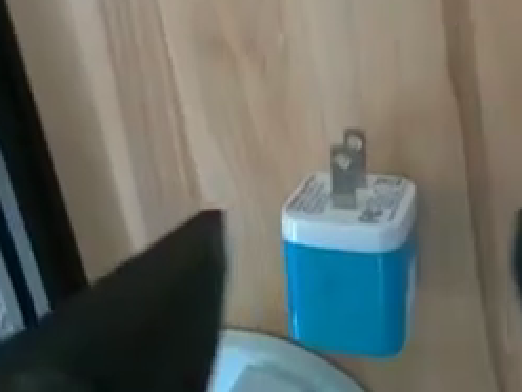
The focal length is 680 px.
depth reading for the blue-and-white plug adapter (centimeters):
17.1
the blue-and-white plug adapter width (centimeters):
3.3
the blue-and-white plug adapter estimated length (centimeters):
5.9
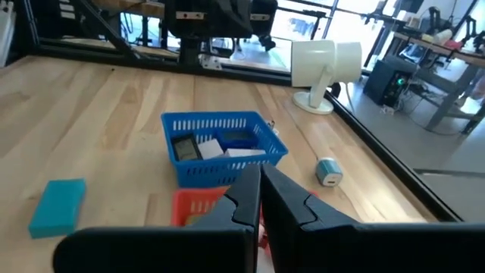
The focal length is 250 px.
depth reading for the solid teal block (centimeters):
23.6
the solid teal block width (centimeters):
4.0
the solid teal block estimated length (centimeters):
6.1
